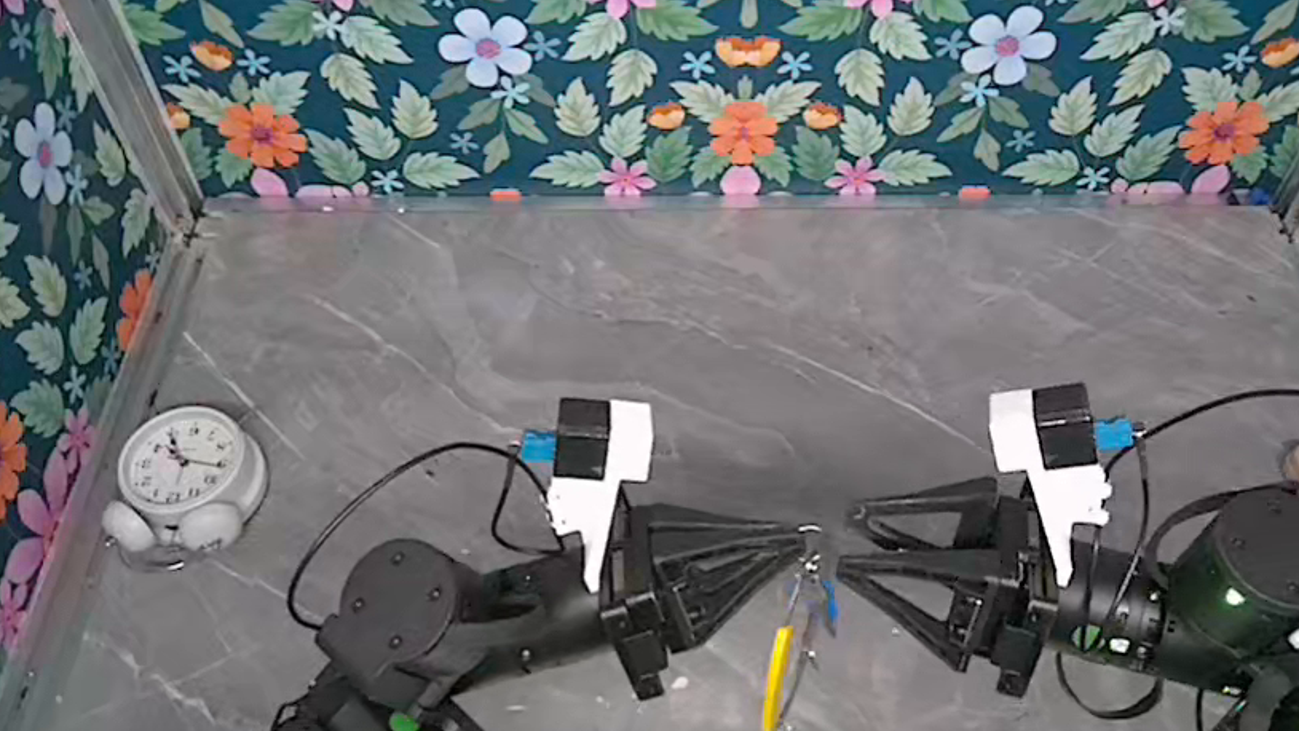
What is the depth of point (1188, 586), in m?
0.539
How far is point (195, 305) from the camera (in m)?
1.173
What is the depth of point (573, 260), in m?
1.184
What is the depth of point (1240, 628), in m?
0.521
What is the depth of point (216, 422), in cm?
100.7
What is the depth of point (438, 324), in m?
1.136
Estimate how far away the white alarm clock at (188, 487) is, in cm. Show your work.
Physical span ≈ 13.7 cm
Edges: (161, 566), (216, 408)
Span in pixels = √((216 - 161)² + (566 - 408)²) = 167 px
Focal length ≈ 1170 px
Distance = focal length · physical span / span in pixels = 1170 · 13.7 / 167 = 96.0 cm
